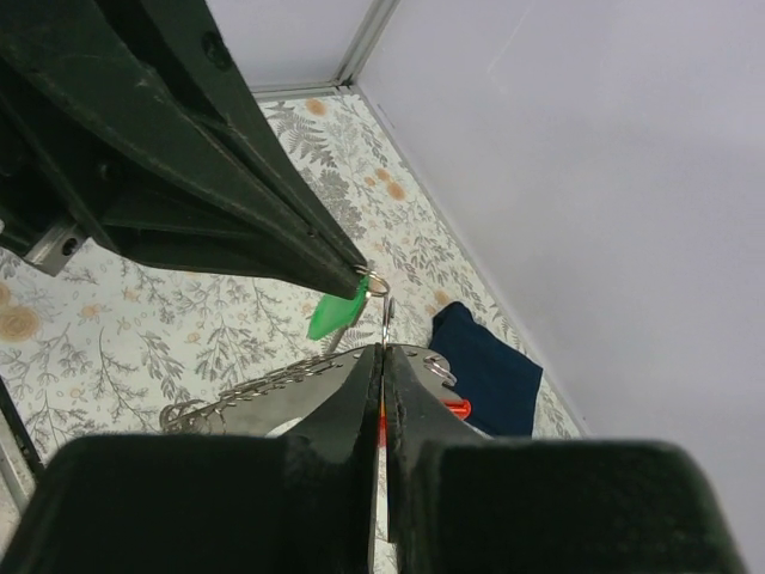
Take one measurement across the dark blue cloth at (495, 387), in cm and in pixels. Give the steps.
Real span: about 21.7 cm
Endpoints: (432, 336), (532, 417)
Span in pixels = sqrt((532 - 432)^2 + (417 - 336)^2) = 129 px
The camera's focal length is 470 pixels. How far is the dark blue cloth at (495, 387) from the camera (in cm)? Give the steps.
Depth = focal length * real span / span in pixels = 470 * 21.7 / 129 = 79.1 cm
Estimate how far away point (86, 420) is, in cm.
48.3
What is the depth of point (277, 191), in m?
0.132
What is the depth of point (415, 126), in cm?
90.6
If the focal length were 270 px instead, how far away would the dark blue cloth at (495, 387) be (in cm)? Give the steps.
Depth = focal length * real span / span in pixels = 270 * 21.7 / 129 = 45.4 cm
